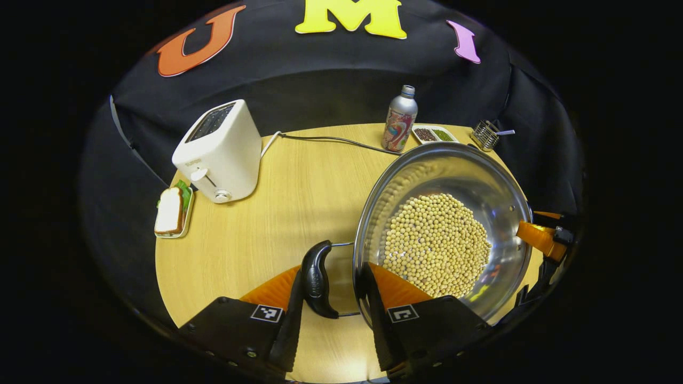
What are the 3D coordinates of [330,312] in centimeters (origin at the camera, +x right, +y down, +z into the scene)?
(-0.8, 10.7, 10.5)

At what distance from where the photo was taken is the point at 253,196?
10.23 inches

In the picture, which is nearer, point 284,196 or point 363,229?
point 363,229

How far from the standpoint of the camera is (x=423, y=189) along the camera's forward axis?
21.2cm

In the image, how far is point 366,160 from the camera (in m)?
0.313

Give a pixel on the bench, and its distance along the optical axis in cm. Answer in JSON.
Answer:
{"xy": [299, 192], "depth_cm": 26.7}

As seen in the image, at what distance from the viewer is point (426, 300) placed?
0.241ft

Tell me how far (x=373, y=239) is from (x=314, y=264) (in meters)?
0.079

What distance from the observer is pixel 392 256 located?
7.04 inches

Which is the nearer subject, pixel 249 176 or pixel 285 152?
pixel 249 176

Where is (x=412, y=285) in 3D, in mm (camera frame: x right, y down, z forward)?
(49, 72, 95)

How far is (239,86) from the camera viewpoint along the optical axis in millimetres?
270

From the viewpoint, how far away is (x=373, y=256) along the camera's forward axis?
171 mm

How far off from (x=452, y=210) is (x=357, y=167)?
180 mm

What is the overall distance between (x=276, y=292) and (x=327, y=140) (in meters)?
0.326

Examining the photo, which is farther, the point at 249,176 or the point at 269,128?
the point at 269,128

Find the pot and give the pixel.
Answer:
[496, 192]

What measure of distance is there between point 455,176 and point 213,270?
1.270 ft

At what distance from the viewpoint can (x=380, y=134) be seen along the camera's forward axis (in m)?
0.365
